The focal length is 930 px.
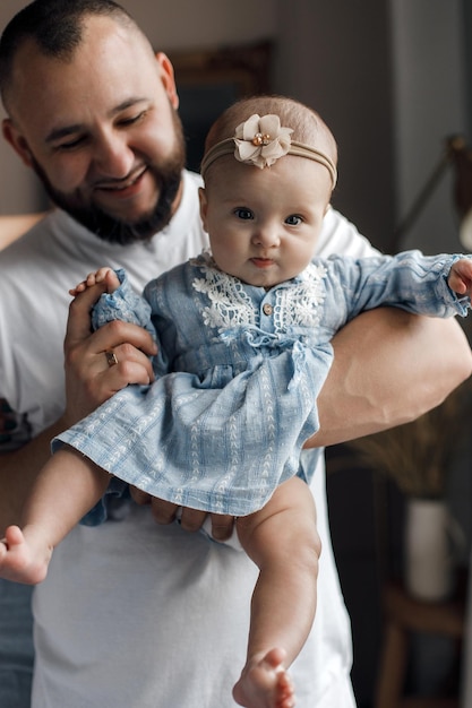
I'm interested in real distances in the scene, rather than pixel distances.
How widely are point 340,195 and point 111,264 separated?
5.79ft

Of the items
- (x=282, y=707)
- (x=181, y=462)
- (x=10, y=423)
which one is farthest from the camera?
(x=10, y=423)

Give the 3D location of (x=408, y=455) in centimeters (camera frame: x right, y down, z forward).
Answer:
(48, 28, 261)

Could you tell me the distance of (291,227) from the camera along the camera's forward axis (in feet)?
3.50

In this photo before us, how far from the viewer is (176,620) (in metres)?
1.24

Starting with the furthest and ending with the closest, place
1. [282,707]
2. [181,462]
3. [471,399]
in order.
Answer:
[471,399], [181,462], [282,707]

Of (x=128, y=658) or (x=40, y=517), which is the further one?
(x=128, y=658)

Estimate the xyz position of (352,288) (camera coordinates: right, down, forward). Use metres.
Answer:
(0.15, -0.08, 1.19)

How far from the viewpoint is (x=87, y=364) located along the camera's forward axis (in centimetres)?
112

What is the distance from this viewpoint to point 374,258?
1209mm

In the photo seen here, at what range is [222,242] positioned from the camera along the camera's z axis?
3.53 ft

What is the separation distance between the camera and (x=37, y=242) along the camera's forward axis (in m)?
1.40

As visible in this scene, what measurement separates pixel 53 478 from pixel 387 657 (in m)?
1.85

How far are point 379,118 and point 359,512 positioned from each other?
1.28 meters

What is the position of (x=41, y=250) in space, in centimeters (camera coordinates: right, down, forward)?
(-29, -15, 139)

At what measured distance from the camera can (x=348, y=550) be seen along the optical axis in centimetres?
306

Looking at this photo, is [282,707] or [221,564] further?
[221,564]

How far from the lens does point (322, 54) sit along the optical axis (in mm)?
3012

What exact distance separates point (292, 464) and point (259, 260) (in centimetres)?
24

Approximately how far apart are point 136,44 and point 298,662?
0.88m

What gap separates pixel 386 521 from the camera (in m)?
2.92

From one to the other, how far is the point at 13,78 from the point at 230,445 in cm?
62
